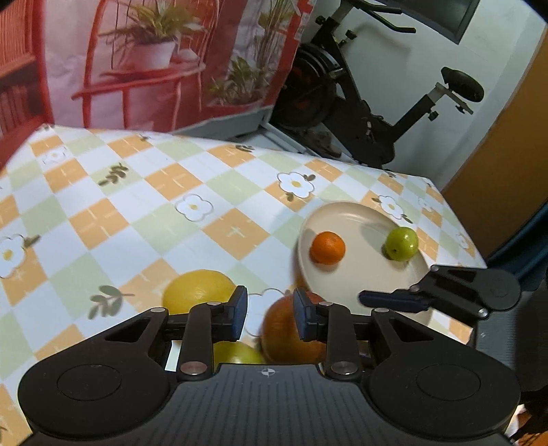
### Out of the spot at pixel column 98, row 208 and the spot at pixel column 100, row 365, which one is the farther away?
spot at pixel column 98, row 208

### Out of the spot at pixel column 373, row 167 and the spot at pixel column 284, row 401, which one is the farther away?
spot at pixel column 373, row 167

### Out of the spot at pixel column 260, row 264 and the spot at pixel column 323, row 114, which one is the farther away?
spot at pixel column 323, row 114

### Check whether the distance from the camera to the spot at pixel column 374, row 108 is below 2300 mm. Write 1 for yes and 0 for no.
1

